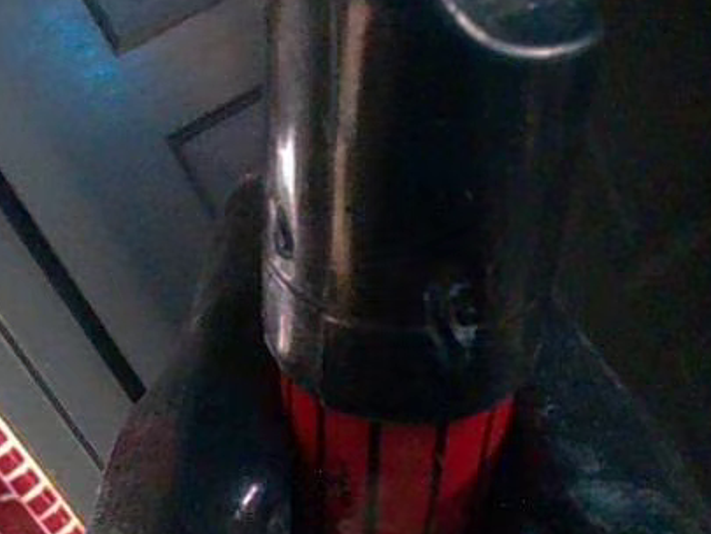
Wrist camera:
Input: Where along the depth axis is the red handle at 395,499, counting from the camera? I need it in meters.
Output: 0.063 m
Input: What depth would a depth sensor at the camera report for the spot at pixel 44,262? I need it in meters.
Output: 0.568 m
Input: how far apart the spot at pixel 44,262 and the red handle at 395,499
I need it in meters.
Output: 0.567 m
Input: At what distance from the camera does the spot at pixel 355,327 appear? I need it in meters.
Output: 0.054 m
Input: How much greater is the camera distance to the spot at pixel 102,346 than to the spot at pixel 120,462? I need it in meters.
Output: 0.528 m
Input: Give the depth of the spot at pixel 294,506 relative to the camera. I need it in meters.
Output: 0.066 m
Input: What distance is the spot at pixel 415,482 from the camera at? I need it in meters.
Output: 0.062 m
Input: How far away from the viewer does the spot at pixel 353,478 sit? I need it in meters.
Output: 0.062 m
